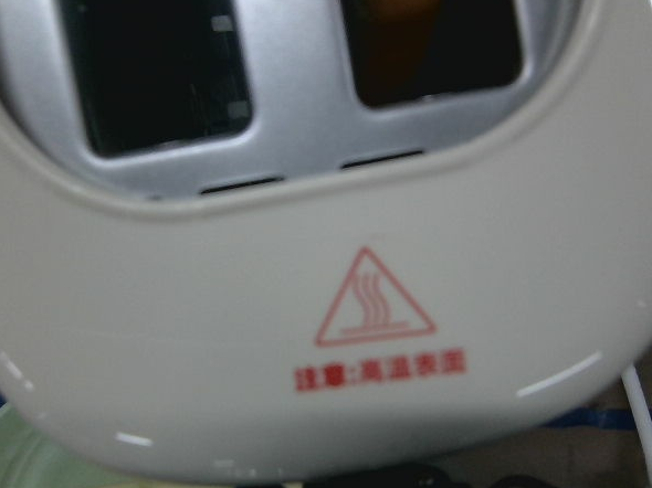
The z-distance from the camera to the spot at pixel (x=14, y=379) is 8.3 centimeters.
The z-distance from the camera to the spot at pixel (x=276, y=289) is 7.8 centimeters.
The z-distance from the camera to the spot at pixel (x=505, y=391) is 7.9 centimeters.
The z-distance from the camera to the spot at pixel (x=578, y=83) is 7.5 centimeters.
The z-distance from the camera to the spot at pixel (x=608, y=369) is 8.1 centimeters.
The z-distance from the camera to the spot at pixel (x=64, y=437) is 8.4 centimeters.
